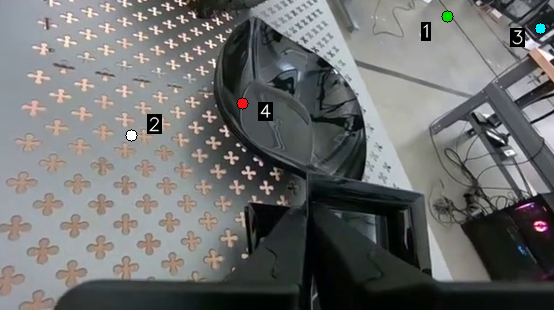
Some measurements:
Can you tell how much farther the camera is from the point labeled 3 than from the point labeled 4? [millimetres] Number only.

5170

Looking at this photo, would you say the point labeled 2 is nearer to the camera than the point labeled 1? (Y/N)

Y

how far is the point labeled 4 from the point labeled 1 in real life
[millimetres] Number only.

5421

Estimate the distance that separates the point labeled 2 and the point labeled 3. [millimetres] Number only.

7158

